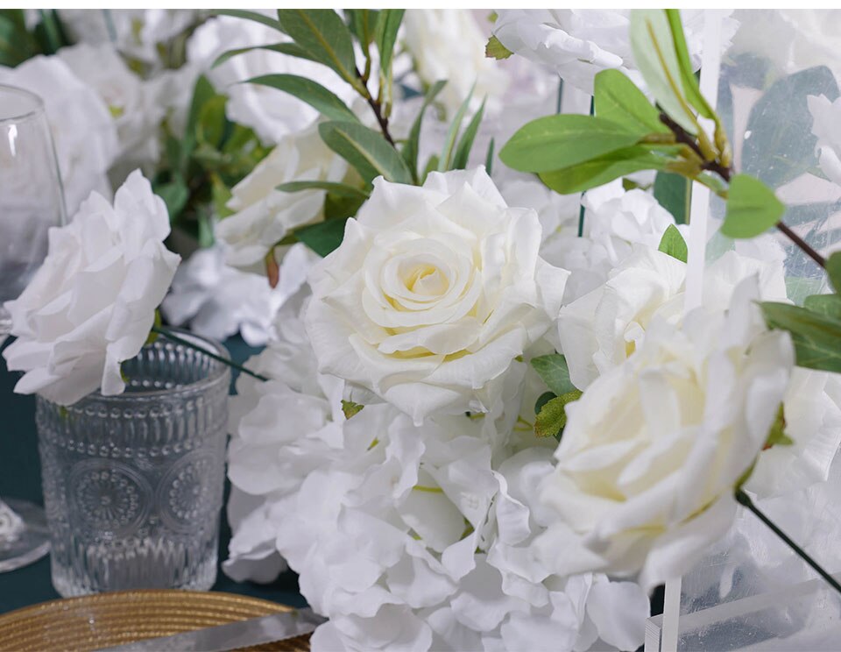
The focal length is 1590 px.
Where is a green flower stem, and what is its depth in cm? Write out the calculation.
Position in the image: (205, 351)
Opposite edges: (151, 327), (267, 379)
Span in pixels = √((267 - 151)² + (379 - 327)²) = 127 px
Real span ≈ 5.7 cm
Distance = focal length × real span / span in pixels = 1590 × 5.7 / 127 = 71.4 cm
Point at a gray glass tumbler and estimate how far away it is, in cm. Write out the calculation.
Position in the image: (138, 476)
Opposite edges: (96, 591), (186, 334)
Span in pixels = √((186 - 96)² + (591 - 334)²) = 272 px
Real span ≈ 12.7 cm
Distance = focal length × real span / span in pixels = 1590 × 12.7 / 272 = 74.2 cm
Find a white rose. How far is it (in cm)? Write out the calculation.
Position in the image: (667, 442)
Opposite edges: (581, 570), (757, 289)
Span in pixels = √((757 - 581)² + (570 - 289)²) = 332 px
Real span ≈ 9.8 cm
Distance = focal length × real span / span in pixels = 1590 × 9.8 / 332 = 46.9 cm
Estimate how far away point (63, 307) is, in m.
0.666
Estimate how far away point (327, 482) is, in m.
0.668
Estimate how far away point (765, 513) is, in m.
0.551
